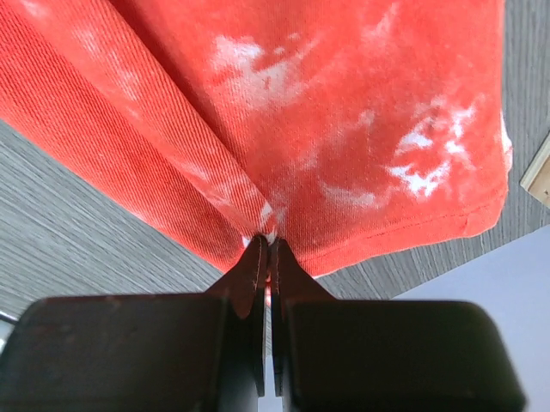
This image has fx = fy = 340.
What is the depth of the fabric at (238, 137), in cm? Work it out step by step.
True size ≈ 18.2 cm
Opposite edges: (27, 137), (506, 137)
Apparent size = 506 − 27 = 479 px
Depth = focal length × true size ÷ apparent size = 340 × 18.2 ÷ 479 = 12.9 cm
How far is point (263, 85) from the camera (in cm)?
11.0
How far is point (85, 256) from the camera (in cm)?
14.3
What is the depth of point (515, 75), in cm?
13.2
